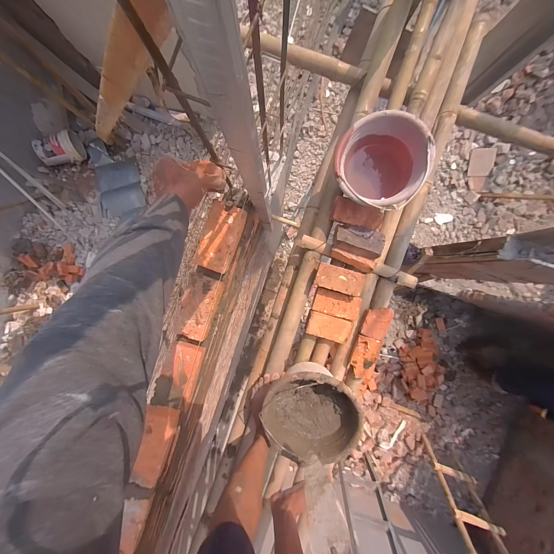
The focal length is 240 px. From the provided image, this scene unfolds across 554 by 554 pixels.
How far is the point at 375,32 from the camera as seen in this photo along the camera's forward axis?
772mm

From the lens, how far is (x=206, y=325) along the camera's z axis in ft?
1.845

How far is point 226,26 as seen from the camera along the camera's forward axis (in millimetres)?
146

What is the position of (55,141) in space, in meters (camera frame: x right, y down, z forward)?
(-1.856, -1.135, 2.031)

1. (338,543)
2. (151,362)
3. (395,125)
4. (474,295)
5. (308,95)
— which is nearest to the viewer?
(151,362)

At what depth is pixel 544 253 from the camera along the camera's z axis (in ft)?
2.686

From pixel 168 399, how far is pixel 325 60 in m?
1.037

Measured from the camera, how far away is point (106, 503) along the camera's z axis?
15.3cm

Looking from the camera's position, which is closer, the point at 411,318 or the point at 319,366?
the point at 319,366

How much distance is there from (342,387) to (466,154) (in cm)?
252.7

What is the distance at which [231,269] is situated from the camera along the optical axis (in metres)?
0.616

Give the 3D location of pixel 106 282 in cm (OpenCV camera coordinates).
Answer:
(-16.4, 0.6, 23.3)

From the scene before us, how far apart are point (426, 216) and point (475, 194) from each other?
45.6 centimetres

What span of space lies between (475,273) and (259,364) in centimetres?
102.8

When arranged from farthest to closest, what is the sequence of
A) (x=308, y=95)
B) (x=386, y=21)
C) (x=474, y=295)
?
(x=308, y=95) → (x=474, y=295) → (x=386, y=21)

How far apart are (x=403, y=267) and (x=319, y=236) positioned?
778mm

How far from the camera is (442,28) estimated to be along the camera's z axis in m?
0.680

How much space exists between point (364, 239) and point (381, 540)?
2.340m

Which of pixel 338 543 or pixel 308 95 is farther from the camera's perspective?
pixel 308 95

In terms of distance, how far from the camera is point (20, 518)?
123mm

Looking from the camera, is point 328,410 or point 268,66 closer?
point 328,410

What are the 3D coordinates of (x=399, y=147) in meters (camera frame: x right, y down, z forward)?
(0.334, -0.354, 0.662)

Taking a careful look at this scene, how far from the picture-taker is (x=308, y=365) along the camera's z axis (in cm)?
79.1
